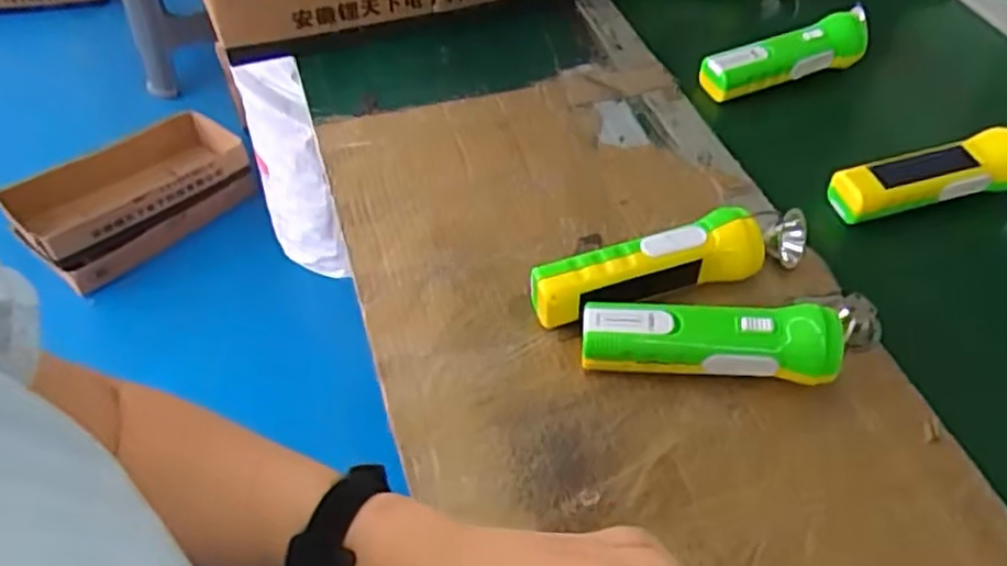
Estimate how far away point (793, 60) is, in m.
0.69
